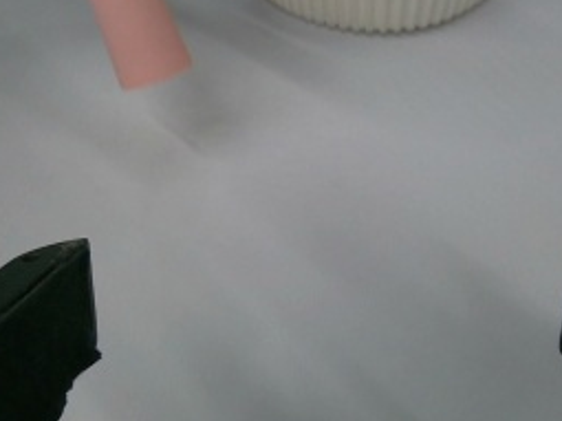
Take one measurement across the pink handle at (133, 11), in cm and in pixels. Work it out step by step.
True span: about 2.5 cm
Edge pixels: (100, 24), (164, 0)
Apparent span = sqrt((164 - 100)^2 + (24 - 0)^2) = 68 px
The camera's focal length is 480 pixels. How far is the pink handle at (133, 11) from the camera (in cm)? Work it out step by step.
Distance from the camera = focal length * true span / apparent span = 480 * 2.5 / 68 = 17.6 cm
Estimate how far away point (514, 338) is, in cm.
14.4
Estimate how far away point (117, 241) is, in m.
0.185
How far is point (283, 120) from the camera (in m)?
0.218
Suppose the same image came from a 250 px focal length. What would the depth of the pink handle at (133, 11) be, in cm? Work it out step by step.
Distance from the camera = focal length * true span / apparent span = 250 * 2.5 / 68 = 9.2 cm
